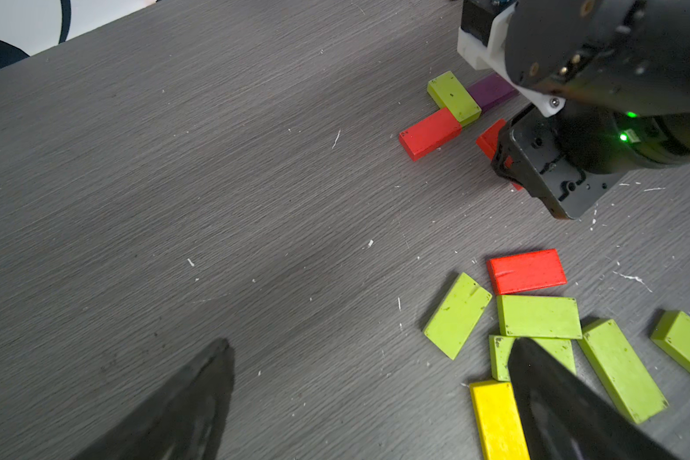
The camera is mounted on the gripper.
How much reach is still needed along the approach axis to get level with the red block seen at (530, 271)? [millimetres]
Still 133 mm.
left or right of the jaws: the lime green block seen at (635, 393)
Right, no doubt.
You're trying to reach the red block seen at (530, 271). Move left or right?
That's right.
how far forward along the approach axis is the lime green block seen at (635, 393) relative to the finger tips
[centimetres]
About 6.8 cm.
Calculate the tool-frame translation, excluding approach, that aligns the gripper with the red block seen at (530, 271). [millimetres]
The in-plane displacement from the gripper axis to the red block seen at (530, 271) amounts to 139 mm right and 83 mm down.
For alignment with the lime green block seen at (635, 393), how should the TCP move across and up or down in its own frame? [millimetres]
It's 199 mm right and 137 mm down in the gripper's frame.
